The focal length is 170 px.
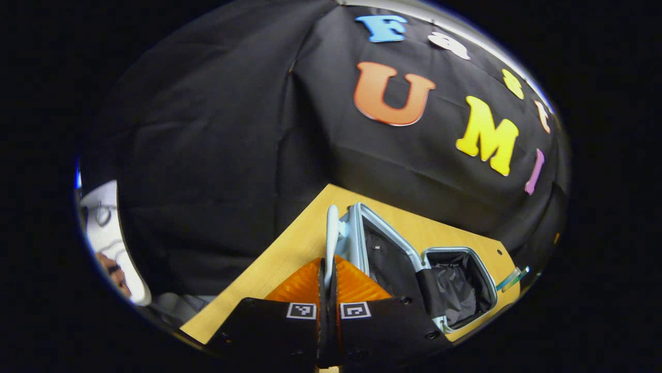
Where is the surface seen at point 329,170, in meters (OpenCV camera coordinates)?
(0.000, -0.088, 0.647)

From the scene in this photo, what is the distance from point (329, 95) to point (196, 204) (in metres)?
0.680

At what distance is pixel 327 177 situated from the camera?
664 mm

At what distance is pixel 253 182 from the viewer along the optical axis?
60.7 centimetres

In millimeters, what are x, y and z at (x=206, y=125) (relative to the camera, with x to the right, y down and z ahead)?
(-399, -237, 386)

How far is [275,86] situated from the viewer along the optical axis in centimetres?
49.7

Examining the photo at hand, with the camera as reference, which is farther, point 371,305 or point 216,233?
point 216,233

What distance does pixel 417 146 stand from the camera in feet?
1.721

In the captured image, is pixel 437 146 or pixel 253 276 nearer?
pixel 253 276

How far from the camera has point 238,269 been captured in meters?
0.683

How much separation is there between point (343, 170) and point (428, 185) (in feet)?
1.123

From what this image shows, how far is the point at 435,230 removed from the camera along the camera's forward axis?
1.717 ft

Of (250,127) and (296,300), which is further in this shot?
(250,127)

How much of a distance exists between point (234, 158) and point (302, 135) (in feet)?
0.932

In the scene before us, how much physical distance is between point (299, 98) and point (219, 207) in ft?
1.894

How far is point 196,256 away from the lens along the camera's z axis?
19.91 inches

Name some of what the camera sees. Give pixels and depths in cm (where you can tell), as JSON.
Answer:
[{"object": "thin greenish tube", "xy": [511, 278]}, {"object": "wooden worktop", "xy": [289, 248], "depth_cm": 31.2}, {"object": "suitcase lid", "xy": [332, 232]}]

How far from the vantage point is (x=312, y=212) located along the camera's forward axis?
1.494 feet
